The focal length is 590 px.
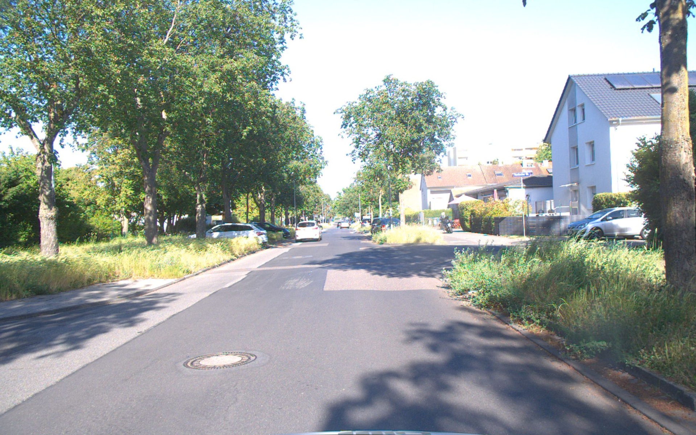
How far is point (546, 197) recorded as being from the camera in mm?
50023

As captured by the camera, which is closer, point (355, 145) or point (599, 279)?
point (599, 279)

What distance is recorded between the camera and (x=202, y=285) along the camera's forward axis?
14970 millimetres

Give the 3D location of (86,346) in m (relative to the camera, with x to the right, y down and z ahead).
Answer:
(-3.49, 1.64, 7.62)

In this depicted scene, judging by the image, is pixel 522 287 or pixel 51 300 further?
pixel 51 300

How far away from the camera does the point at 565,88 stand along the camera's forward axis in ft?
135

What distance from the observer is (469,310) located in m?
9.60

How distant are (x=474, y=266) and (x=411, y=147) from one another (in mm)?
22494

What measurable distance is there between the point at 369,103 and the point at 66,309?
27.3m

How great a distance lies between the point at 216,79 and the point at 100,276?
29.8ft

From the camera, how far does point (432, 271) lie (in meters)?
16.7

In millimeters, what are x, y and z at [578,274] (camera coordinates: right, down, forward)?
(3145, 811, 8190)

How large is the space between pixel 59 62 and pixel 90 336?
8.17 metres

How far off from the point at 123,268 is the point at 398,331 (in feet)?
38.7

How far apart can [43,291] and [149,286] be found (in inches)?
105

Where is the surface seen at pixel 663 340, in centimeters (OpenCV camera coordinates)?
(303, 118, 572)

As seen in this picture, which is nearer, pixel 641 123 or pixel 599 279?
pixel 599 279

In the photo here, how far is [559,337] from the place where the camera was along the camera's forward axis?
7348 millimetres

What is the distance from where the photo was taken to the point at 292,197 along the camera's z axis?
7420 cm

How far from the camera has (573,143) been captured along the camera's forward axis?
135 ft

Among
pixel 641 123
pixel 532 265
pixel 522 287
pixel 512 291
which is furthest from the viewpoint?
pixel 641 123

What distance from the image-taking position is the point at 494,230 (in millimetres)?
36398

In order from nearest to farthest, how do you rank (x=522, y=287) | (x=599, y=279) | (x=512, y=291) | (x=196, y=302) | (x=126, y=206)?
(x=599, y=279)
(x=512, y=291)
(x=522, y=287)
(x=196, y=302)
(x=126, y=206)
